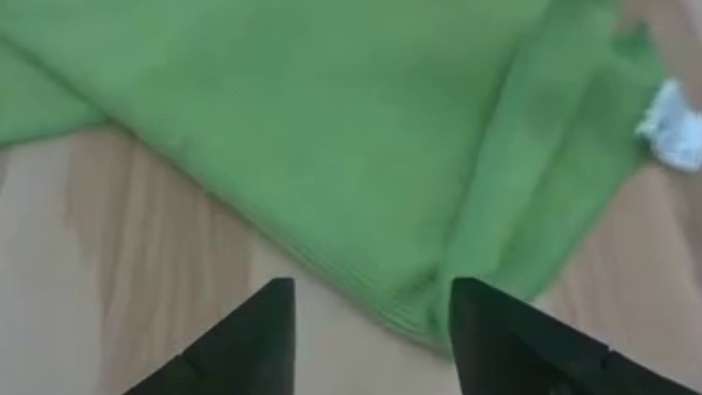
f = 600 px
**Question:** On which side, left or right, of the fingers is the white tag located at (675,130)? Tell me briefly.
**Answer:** To reach the white tag located at (675,130), the hand has to go right.

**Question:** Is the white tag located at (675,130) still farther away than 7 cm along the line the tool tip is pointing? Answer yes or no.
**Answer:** Yes

